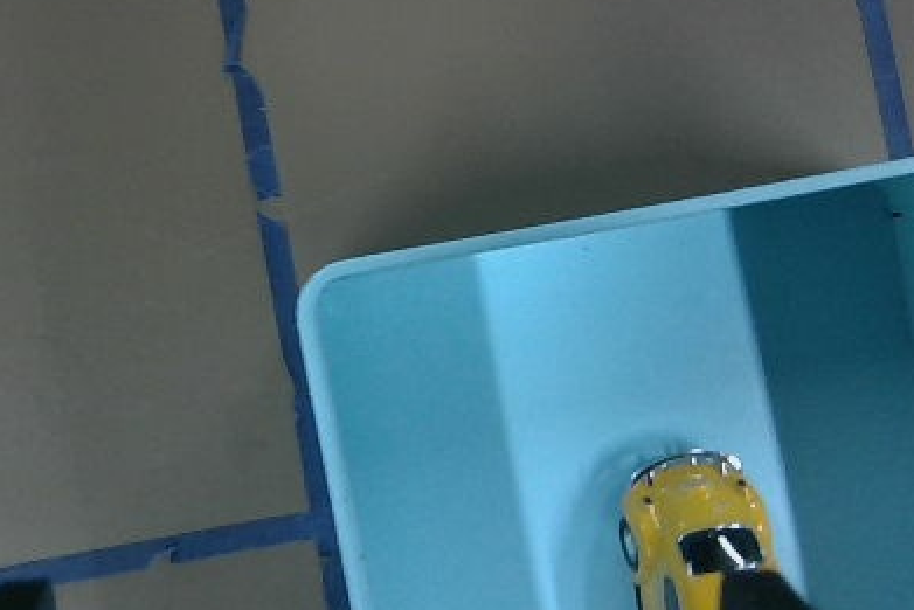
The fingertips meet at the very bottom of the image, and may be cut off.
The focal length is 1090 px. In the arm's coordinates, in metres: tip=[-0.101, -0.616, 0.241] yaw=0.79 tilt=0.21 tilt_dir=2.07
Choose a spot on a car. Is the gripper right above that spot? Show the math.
Car: pixel (697, 524)
Going straight down, the gripper lands at: (297, 426)
Gap right in the picture ≈ 0.133 m
Gap up in the picture ≈ -0.032 m
Picture right, in the arm's axes = (cos(yaw), sin(yaw)) = (cos(0.79), sin(0.79)) = (0.704, 0.710)
Picture up, in the arm's axes = (-sin(yaw), cos(yaw)) = (-0.710, 0.704)
Move = gap right × picture right + gap up × picture up = 0.133 × (0.704, 0.710) + (-0.032) × (-0.710, 0.704) = (0.116, 0.072) m
Target = tip + move = (-0.101, -0.616) + (0.116, 0.072) = (0.015, -0.544) m
Length of the move = √(0.116² + 0.072²) = 0.137 m
Lined up (within 0.02 m)? 0.137 ≥ 0.02, so no
